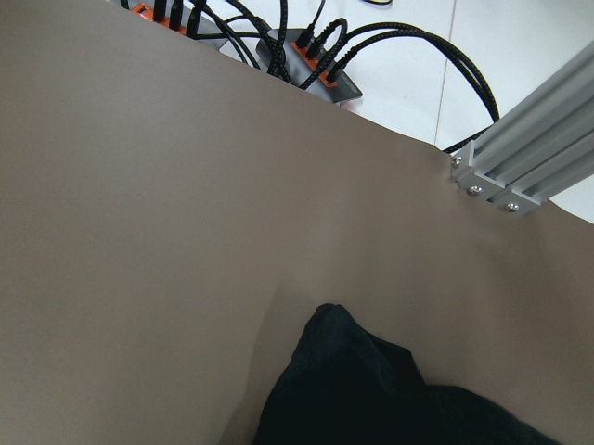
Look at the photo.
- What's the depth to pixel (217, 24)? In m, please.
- The camera is 0.373 m from pixel (217, 24).
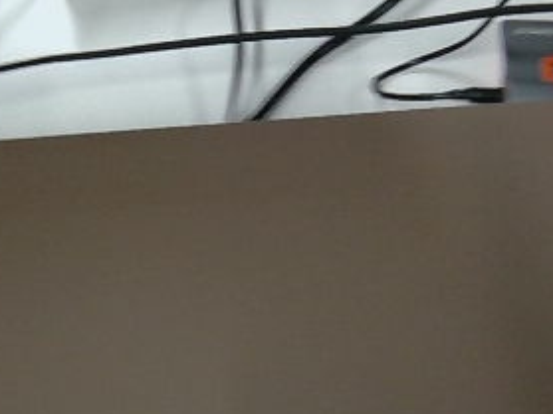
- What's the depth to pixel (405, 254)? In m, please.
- The camera is 0.345 m from pixel (405, 254).
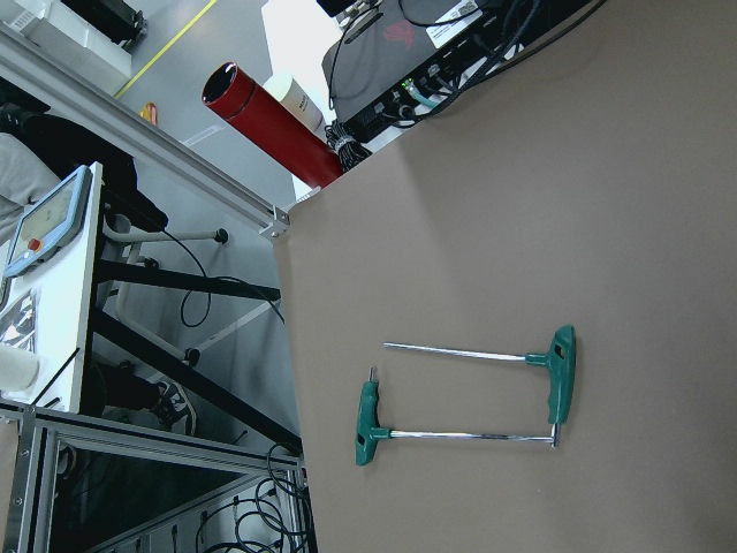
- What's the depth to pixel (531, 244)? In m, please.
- The camera is 0.513 m from pixel (531, 244).
